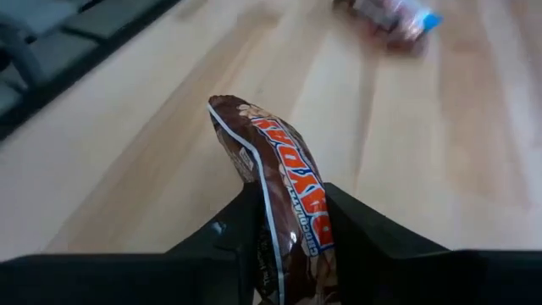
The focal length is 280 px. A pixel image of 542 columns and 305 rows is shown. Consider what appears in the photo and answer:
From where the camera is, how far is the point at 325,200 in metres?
0.09

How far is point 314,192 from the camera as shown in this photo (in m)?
0.09

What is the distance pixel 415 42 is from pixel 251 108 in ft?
0.56

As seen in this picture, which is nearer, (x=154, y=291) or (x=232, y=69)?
(x=154, y=291)

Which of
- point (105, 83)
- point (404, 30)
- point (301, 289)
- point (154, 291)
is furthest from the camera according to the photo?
point (404, 30)

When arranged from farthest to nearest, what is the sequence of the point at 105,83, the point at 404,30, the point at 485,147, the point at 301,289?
1. the point at 404,30
2. the point at 105,83
3. the point at 485,147
4. the point at 301,289

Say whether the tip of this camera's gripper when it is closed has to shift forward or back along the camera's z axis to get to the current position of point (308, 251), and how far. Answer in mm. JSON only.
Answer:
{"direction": "back", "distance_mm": 27}

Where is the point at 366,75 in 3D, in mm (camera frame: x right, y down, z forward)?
(70, -55, 200)

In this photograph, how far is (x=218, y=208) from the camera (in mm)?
131

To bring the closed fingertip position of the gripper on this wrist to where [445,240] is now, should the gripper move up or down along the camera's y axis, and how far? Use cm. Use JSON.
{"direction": "down", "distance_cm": 2.2}

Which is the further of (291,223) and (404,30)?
(404,30)

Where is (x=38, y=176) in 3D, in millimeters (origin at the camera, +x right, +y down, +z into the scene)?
(-116, 13, 137)

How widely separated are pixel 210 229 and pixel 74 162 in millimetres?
116

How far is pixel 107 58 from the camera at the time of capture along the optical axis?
0.20 meters

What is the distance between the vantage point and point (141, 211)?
0.13m

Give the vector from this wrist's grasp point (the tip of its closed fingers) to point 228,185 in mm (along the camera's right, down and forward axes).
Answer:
(-31, -1, 29)

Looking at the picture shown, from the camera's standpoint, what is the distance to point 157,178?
0.14m

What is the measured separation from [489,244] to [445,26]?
21.2 centimetres

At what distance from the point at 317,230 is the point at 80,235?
0.10 m

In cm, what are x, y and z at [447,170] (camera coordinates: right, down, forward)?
(9.7, 1.1, 15.0)

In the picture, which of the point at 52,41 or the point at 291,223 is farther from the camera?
the point at 52,41

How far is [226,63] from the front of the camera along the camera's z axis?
20.3 centimetres

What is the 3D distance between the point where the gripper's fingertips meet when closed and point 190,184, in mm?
58

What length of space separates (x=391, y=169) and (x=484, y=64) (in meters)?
0.15

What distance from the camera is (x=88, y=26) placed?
226 mm

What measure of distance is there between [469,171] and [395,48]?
0.372ft

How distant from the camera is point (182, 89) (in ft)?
0.60
